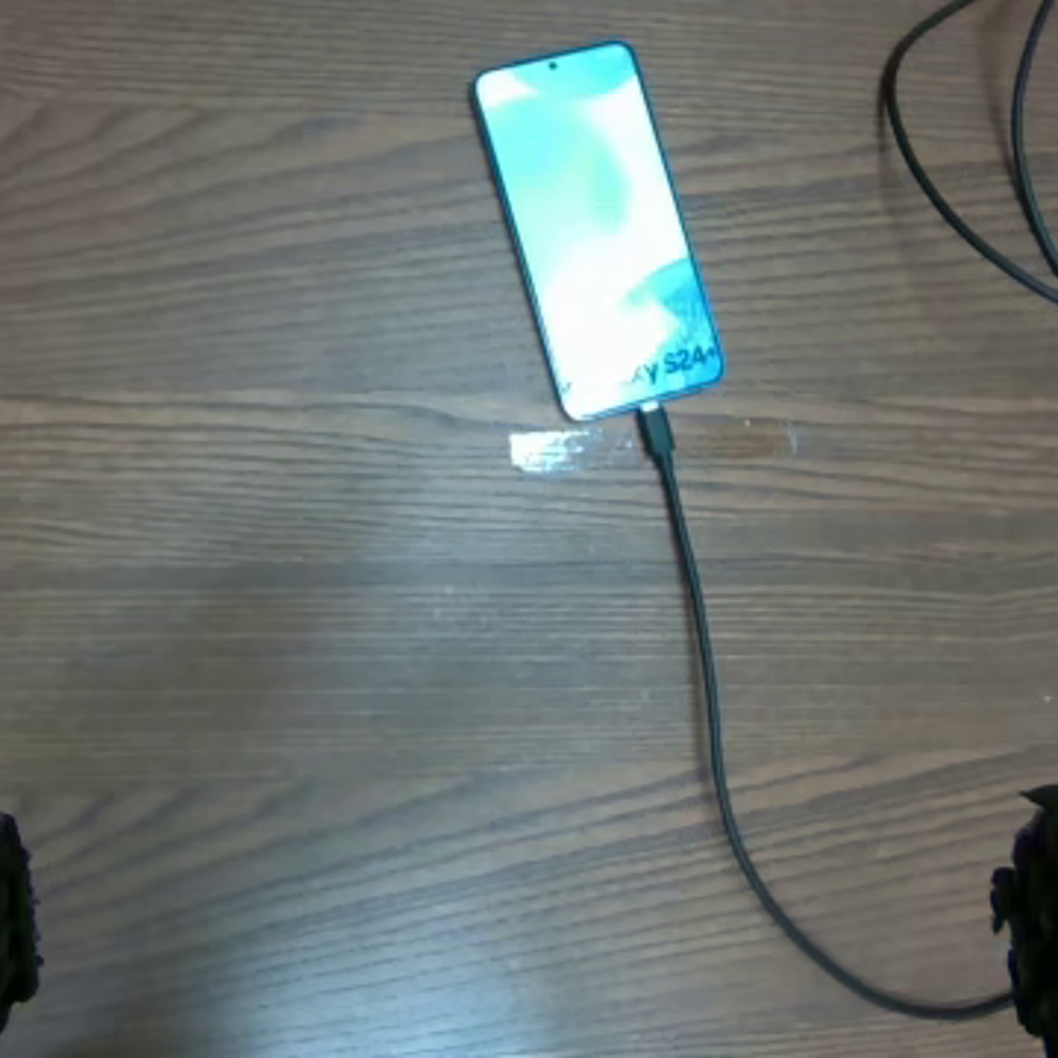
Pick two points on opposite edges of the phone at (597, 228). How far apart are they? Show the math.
Real size: about 7.3 cm
Endpoints: (519, 252), (677, 205)
Apparent size = sqrt((677 - 519)^2 + (252 - 205)^2) = 165 px
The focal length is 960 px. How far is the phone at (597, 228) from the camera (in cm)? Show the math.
Distance from the camera = focal length * real size / apparent size = 960 * 7.3 / 165 = 42.5 cm
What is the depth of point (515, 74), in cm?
41.1
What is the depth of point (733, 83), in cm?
43.4
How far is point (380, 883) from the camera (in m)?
0.402
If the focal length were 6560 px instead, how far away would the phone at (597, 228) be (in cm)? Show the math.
Distance from the camera = focal length * real size / apparent size = 6560 * 7.3 / 165 = 290.2 cm
